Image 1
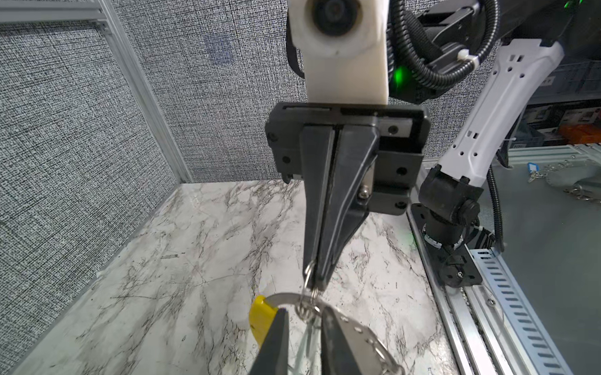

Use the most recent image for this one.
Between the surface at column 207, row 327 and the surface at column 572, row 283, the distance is sixty-two centimetres.
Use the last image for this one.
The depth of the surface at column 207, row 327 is forty centimetres.
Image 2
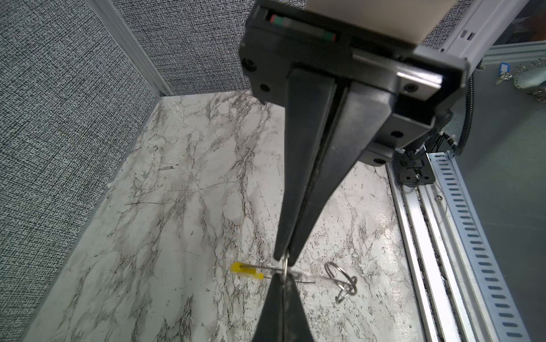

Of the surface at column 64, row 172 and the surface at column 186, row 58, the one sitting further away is the surface at column 186, row 58.
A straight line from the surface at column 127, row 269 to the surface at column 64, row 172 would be twenty-eight centimetres long.
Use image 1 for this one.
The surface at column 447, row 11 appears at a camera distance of twenty-two centimetres.
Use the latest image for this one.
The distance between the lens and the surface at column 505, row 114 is forty-five centimetres.
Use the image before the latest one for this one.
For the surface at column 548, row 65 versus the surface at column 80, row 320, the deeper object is the surface at column 80, row 320.
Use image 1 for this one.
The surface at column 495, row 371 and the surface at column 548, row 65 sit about thirty-nine centimetres from each other.
